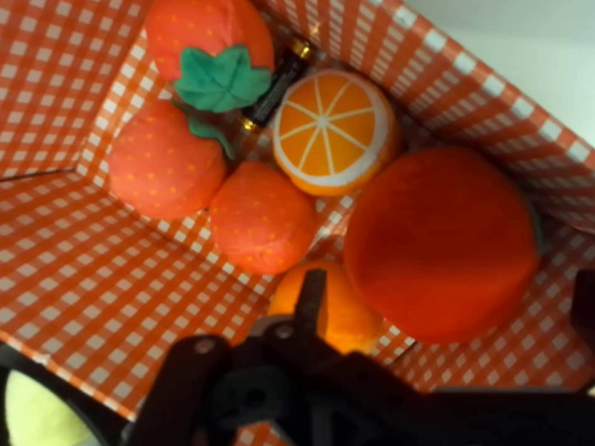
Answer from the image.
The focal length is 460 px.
Q: Is the orange near (336, 127) to the left or right of the checkered crate near (91, 280) in the image?
[A] right [B] left
A: A
Q: Would you say the orange near (336, 127) is narrower than 0.1 m?
[A] No [B] Yes
A: B
Q: Toward the orange near (336, 127), does the checkered crate near (91, 280) need to move up or down in the image?
[A] down [B] up
A: B
